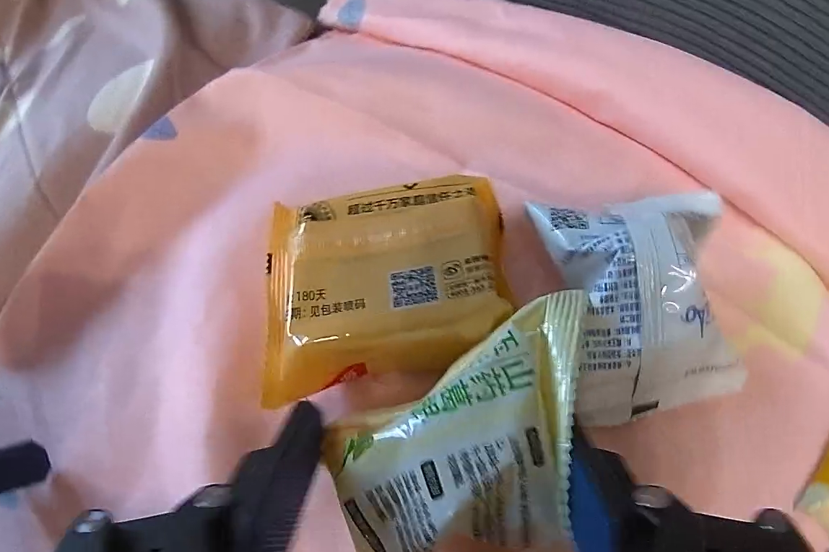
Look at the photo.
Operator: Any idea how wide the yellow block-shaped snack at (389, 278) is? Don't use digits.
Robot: seventy-four millimetres
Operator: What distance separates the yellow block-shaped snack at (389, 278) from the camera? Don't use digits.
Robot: one hundred thirty-six millimetres
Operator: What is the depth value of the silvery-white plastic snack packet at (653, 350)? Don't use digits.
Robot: one hundred thirteen millimetres
